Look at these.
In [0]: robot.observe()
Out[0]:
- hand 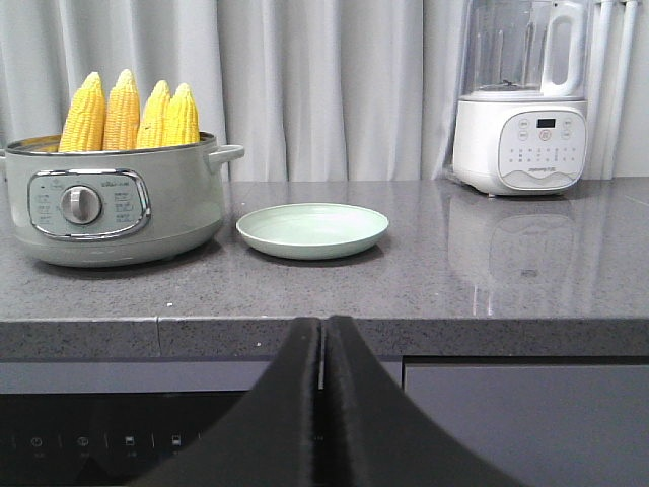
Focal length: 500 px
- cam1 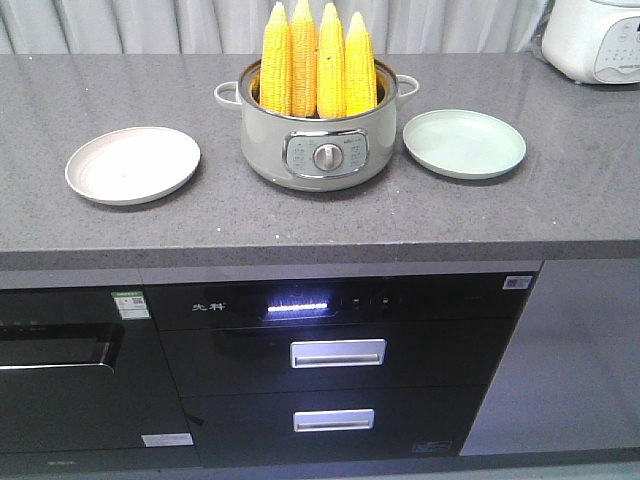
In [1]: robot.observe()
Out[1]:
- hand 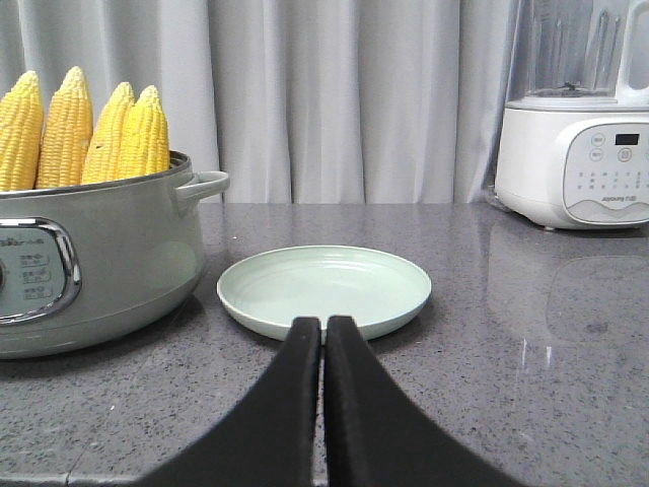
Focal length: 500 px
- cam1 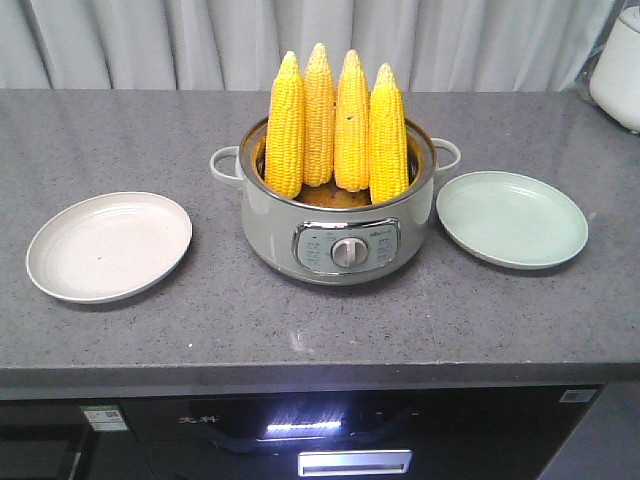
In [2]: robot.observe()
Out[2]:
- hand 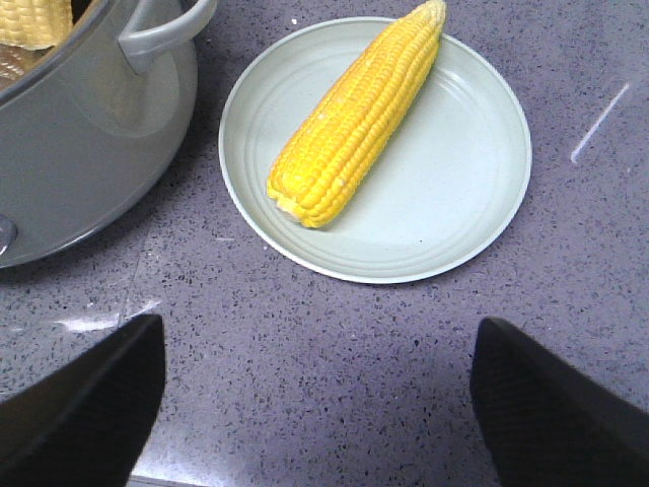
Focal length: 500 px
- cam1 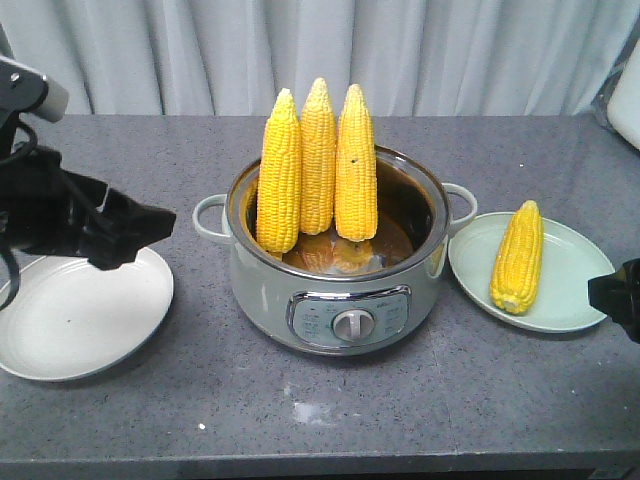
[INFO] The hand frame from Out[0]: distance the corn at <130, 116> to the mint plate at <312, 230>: 0.293 metres
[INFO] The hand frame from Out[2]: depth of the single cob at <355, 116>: 0.297 metres
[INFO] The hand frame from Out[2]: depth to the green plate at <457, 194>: 0.324 metres
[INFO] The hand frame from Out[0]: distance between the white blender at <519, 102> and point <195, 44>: 0.626 metres
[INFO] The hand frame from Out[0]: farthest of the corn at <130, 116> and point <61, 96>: Point <61, 96>
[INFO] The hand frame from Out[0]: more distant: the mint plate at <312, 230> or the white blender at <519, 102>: The white blender
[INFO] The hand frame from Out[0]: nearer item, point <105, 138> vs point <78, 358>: Point <78, 358>
